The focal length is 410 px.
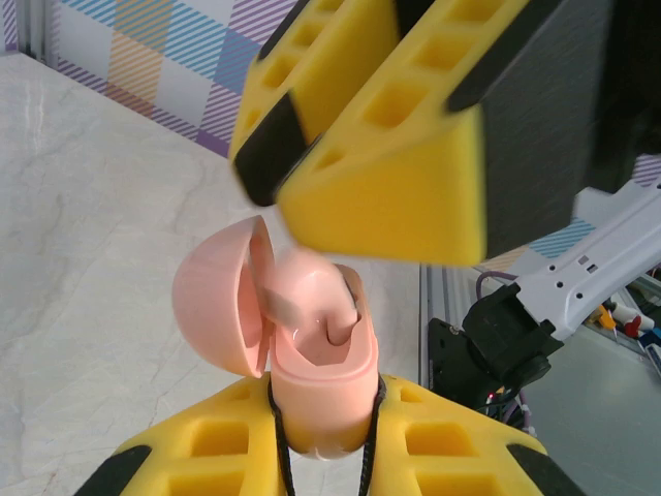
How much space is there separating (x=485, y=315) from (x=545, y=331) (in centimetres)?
5.7

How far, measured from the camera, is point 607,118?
0.299 feet

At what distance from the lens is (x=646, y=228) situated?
1.138 ft

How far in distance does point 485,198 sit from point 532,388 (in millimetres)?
584

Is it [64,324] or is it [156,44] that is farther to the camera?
[156,44]

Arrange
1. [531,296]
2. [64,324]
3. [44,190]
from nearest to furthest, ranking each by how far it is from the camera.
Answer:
1. [64,324]
2. [531,296]
3. [44,190]

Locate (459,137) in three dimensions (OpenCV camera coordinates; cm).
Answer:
(2.0, -1.7, 6.0)

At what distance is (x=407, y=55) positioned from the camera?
72mm

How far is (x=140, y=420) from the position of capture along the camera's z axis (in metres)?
0.316

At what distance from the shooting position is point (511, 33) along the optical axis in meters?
0.060

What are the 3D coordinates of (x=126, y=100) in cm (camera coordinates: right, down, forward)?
(-35.1, -26.3, 71.2)

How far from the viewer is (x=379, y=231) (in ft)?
0.250

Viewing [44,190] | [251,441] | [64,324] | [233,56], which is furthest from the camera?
[233,56]

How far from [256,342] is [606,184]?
9.8 centimetres

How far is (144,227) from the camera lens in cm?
46.5

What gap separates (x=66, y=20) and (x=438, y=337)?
2.501 feet

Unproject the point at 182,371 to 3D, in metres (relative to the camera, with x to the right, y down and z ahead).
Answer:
(-0.127, 0.109, 0.359)

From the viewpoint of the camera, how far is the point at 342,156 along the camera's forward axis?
7.3 centimetres

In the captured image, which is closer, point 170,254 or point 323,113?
point 323,113

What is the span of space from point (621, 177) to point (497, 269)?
0.692m

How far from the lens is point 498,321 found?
1.319 ft

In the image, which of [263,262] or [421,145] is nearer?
[421,145]

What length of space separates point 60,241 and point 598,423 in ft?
2.331
